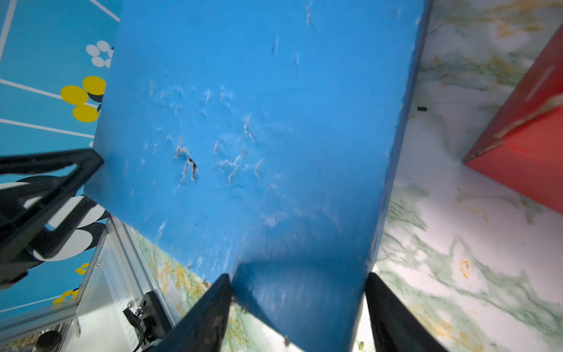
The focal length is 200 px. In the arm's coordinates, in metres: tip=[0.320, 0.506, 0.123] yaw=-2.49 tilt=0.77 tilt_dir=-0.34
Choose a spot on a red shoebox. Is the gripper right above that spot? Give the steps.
Red shoebox: at (517, 152)
Spot straight below the gripper: (293, 284)
Gap right in the picture ≈ 0.093 m
Gap up in the picture ≈ 0.057 m
Picture right, in the arm's axes = (cos(yaw), sin(yaw)) = (cos(-2.49), sin(-2.49)) = (-0.795, -0.606)
Picture up, in the arm's axes = (-sin(yaw), cos(yaw)) = (0.606, -0.795)
Move = gap right · picture right + gap up · picture up = 0.093 · (-0.795, -0.606) + 0.057 · (0.606, -0.795) = (-0.039, -0.102) m
New position = tip + move = (0.320, 0.506) + (-0.039, -0.102) = (0.281, 0.404) m
Distance to move = √((-0.039)² + (-0.102)²) = 0.109 m
Lined up (within 0.02 m)? 0.109 ≥ 0.02, so no
